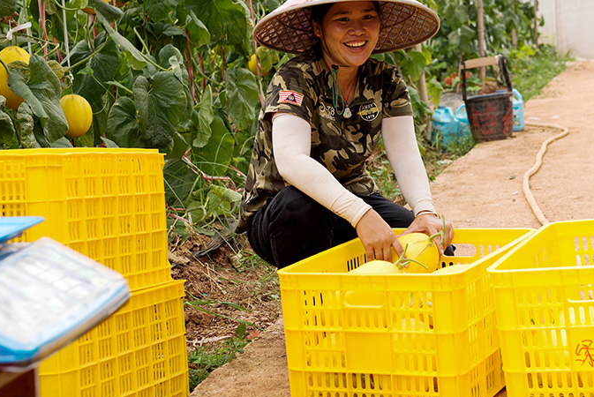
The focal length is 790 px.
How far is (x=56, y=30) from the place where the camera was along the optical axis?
3007mm

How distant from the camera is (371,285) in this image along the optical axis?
1.67m

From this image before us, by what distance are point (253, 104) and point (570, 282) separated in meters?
2.05

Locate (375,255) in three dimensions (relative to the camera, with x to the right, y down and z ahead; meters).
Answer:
(0.20, 0.14, 1.97)

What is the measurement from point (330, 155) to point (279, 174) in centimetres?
16

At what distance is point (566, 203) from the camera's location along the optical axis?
391 centimetres

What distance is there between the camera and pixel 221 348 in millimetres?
2446

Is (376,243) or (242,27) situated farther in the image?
(242,27)

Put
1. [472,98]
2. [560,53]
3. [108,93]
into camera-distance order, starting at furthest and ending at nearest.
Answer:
[560,53] → [472,98] → [108,93]

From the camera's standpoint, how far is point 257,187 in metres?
2.35

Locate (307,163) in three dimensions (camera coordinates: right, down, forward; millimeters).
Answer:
(28, -90, 2031)

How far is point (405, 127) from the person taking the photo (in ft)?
7.75

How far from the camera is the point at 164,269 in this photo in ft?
6.62

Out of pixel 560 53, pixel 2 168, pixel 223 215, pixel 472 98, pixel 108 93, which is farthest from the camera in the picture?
pixel 560 53

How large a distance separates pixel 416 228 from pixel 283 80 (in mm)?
536

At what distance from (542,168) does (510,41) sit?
8561 millimetres

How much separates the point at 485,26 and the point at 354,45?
888 centimetres

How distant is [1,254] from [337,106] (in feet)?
4.99

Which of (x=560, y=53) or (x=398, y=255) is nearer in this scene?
(x=398, y=255)

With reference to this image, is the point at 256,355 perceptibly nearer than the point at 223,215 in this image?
Yes

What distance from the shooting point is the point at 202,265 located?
3121 millimetres

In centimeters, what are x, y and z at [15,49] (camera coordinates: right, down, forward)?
(-78, -42, 226)

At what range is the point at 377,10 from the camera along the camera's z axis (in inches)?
91.6
